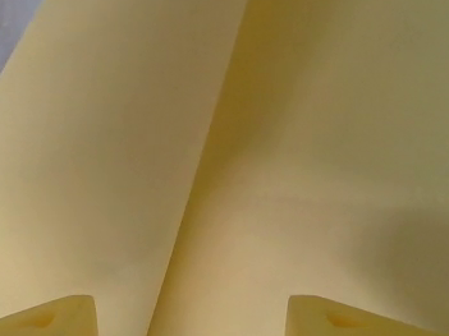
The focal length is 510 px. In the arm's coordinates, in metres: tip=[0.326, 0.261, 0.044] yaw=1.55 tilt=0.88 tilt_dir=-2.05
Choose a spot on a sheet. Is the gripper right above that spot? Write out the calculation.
Sheet: at (317, 137)
Spot straight below the gripper: (303, 269)
Gap right in the picture: about 0.003 m
Gap up in the picture: about 0.031 m
Picture right, in the arm's axes = (cos(yaw), sin(yaw)) = (cos(1.55), sin(1.55)) = (0.021, 1.000)
Picture up, in the arm's axes = (-sin(yaw), cos(yaw)) = (-1.000, 0.021)
Move = gap right * picture right + gap up * picture up = 0.003 * (0.021, 1.000) + 0.031 * (-1.000, 0.021) = (-0.031, 0.004) m
Goal = tip + move = (0.326, 0.261) + (-0.031, 0.004) = (0.295, 0.265) m
Length of the move = sqrt((-0.031)^2 + 0.004^2) = 0.031 m
Lined up (within 0.02 m)? 0.031 >= 0.02, so no
